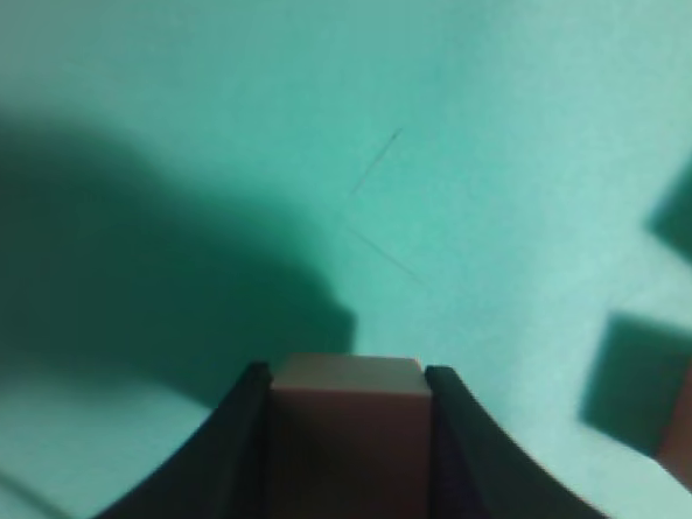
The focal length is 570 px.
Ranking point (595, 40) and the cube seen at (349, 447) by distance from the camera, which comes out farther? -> Point (595, 40)
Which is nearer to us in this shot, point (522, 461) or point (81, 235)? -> Point (522, 461)
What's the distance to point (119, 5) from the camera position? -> 0.138 m
